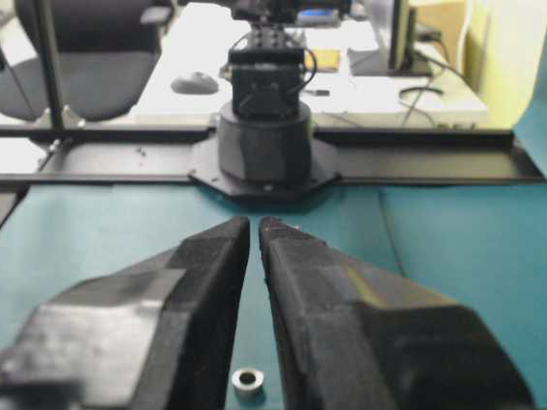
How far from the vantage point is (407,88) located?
1163mm

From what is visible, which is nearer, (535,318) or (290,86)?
(535,318)

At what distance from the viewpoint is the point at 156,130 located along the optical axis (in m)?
0.91

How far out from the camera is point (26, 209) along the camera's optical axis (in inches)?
28.73

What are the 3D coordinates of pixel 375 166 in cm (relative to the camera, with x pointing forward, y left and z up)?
(84.9, -13.8, 5.2)

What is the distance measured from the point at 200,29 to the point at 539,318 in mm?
1155

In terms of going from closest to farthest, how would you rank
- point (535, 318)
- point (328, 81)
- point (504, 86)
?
point (535, 318), point (328, 81), point (504, 86)

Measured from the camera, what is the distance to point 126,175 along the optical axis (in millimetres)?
804

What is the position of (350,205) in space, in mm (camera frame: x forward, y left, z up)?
(754, -93, -1)

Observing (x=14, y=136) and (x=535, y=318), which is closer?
(x=535, y=318)

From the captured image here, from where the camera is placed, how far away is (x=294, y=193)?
74.0cm

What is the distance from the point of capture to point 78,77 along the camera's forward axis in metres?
1.81

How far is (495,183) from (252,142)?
328 millimetres

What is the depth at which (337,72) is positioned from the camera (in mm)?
1237

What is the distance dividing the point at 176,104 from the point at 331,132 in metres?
0.32

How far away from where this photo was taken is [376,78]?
3.981ft

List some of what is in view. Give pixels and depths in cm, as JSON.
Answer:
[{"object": "washer", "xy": [247, 382], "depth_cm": 49.9}]

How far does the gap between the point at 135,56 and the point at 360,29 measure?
0.80m
